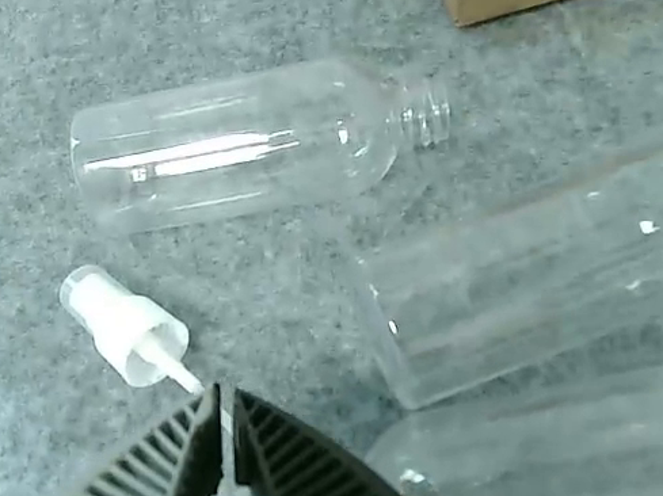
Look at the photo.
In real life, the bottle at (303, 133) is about 13.0cm long.
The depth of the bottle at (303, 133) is 19.9cm.
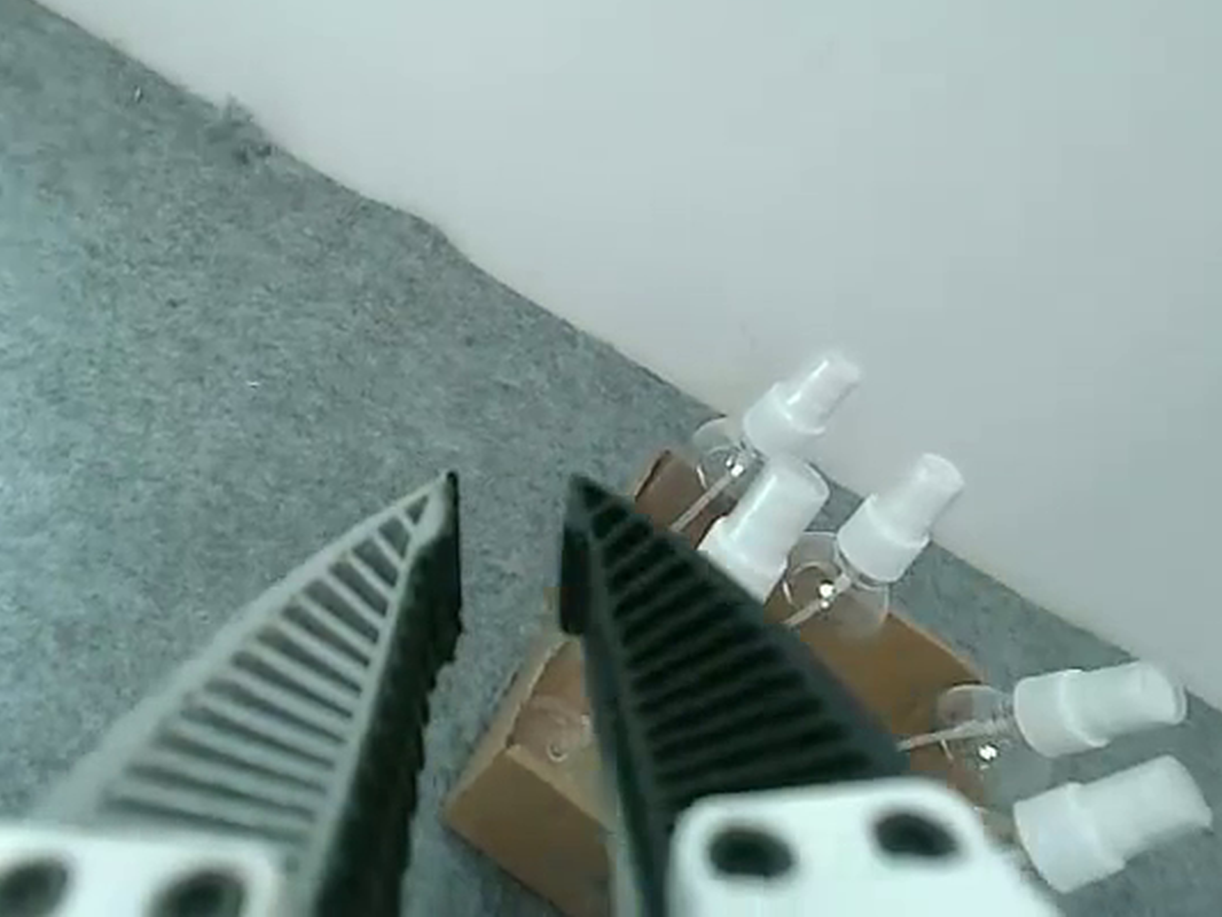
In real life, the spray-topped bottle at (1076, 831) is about 5.0cm long.
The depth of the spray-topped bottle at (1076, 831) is 28.4cm.
